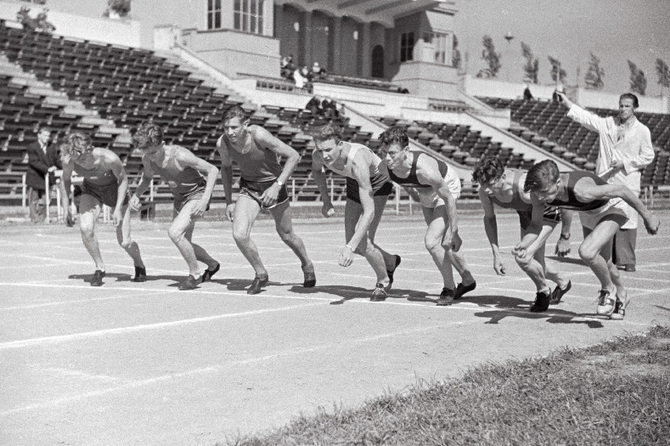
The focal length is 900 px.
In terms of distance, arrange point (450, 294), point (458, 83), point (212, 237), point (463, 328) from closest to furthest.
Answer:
point (463, 328), point (450, 294), point (212, 237), point (458, 83)

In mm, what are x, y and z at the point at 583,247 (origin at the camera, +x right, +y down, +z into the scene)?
(2263, 224, 8176)

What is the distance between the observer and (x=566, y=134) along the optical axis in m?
52.7

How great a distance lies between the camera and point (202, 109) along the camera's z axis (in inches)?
1332

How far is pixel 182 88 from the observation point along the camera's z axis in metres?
35.8

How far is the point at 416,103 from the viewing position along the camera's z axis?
159 ft

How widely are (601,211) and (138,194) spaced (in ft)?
18.1

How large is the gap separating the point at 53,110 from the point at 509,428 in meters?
26.3

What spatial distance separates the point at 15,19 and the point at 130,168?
16235 millimetres

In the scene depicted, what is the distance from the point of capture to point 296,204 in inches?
1149

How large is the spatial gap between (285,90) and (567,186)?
3424 cm

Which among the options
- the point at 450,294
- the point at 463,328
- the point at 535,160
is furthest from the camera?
the point at 535,160

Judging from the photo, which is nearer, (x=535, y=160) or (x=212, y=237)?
(x=212, y=237)

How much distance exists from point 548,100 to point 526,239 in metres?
57.2

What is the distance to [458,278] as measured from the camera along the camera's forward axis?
39.4ft

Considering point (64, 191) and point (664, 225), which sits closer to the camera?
point (64, 191)

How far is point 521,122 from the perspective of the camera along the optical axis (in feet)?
177

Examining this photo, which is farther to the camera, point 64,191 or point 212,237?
point 212,237

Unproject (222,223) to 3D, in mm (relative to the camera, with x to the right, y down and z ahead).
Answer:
(-2978, 0, 23895)

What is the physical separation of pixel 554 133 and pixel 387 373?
48.5 m

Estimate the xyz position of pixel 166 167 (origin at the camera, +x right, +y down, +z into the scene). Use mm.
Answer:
(-2013, -661, 10769)

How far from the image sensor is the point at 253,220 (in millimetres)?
10486

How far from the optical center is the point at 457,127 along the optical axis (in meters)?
47.0
